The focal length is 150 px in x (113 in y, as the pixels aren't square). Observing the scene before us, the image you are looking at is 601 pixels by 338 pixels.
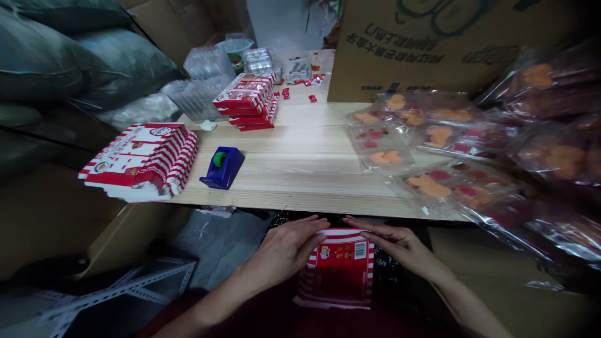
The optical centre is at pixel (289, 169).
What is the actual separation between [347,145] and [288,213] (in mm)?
341

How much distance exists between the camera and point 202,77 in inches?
21.24

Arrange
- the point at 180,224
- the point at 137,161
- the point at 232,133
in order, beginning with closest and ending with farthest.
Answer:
1. the point at 137,161
2. the point at 232,133
3. the point at 180,224

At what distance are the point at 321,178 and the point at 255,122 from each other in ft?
1.07

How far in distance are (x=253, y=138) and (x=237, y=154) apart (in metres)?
0.14

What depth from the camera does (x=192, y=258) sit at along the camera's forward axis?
946 millimetres

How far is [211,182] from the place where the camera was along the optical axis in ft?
1.23

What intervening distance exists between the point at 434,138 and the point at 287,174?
0.45m

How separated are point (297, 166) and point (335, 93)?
41.8cm

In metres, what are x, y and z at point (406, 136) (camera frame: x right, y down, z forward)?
(0.359, -0.136, 0.456)

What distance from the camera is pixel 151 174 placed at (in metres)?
0.36

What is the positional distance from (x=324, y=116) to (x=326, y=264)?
59.3 cm

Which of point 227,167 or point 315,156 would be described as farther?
point 315,156

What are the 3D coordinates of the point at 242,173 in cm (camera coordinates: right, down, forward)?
(-14.6, 1.2, 45.4)

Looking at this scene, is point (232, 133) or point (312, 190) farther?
point (232, 133)

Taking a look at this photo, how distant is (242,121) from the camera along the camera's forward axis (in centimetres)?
49.4

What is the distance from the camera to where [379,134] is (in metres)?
0.46

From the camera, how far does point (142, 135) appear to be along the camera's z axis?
0.41 metres

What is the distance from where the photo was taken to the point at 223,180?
1.313 feet

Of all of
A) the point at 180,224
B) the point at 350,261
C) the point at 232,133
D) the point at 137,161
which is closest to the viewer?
the point at 350,261

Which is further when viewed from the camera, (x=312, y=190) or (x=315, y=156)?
(x=315, y=156)

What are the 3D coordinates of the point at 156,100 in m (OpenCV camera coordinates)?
(-0.640, -0.445, 0.710)

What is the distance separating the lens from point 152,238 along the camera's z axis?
82.4 cm
